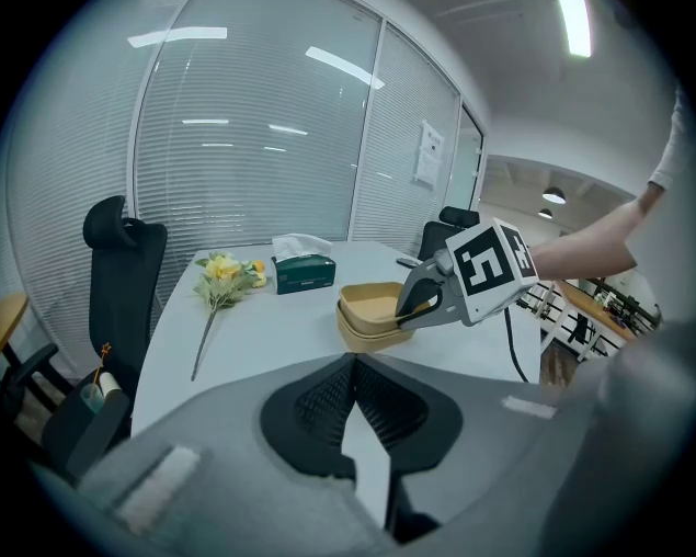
proximity winner the spot at pixel [330, 197] vs the spot at pixel [196, 291] = spot at pixel [196, 291]
the spot at pixel [264, 378] camera distance (centimeters) = 6.4
true distance the spot at pixel [242, 285] to the spot at pixel [324, 305] (centimeters) = 19.8
the spot at pixel [454, 343] depth value (centimeters) = 30.5
the spot at pixel [242, 285] depth value (centimeters) = 34.8
the spot at pixel [471, 349] distance to camera (centimeters) = 29.1
the spot at pixel [324, 305] range from camera (centimeters) = 38.6
